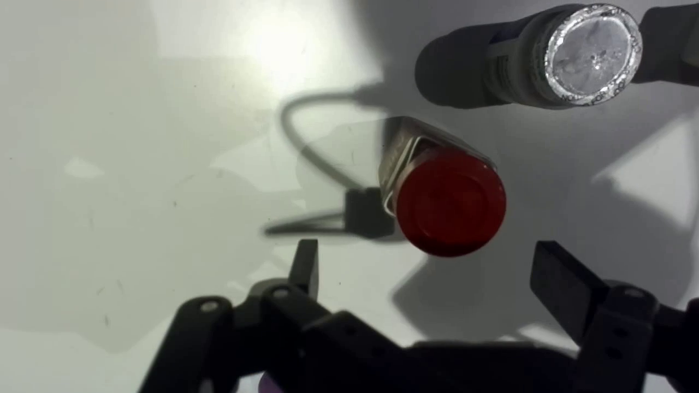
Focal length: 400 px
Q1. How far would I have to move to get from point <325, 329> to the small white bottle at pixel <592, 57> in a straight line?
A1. 15.2 centimeters

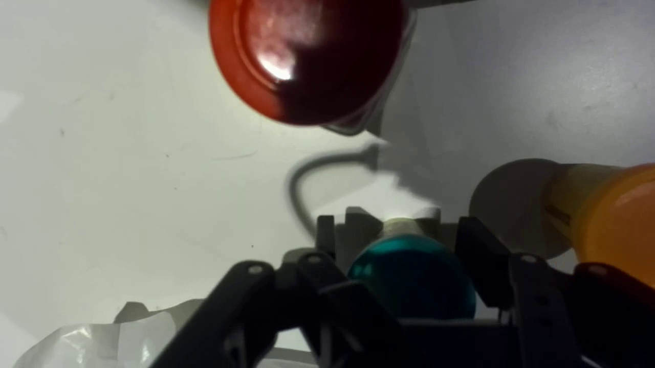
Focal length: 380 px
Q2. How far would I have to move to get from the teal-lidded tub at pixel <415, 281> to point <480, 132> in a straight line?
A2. 8.5 centimeters

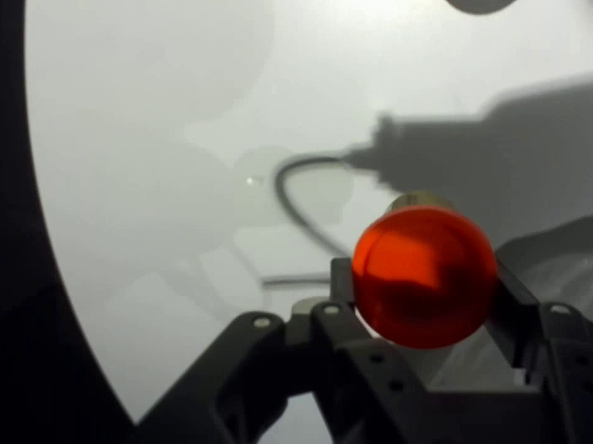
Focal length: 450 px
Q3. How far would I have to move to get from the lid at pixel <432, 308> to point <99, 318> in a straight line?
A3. 34.1 centimeters

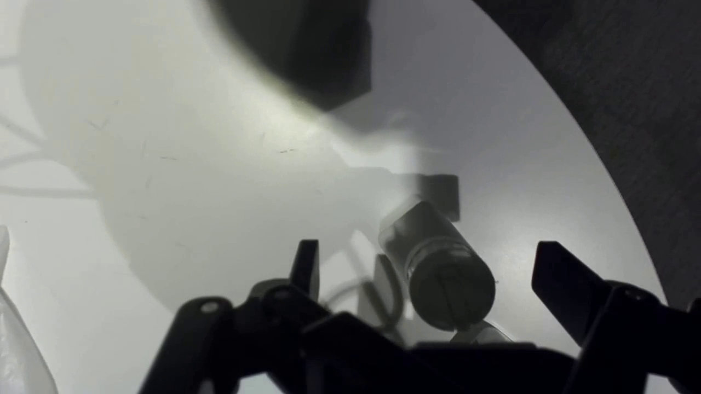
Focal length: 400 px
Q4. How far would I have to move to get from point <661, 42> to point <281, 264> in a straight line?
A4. 105.0 centimeters

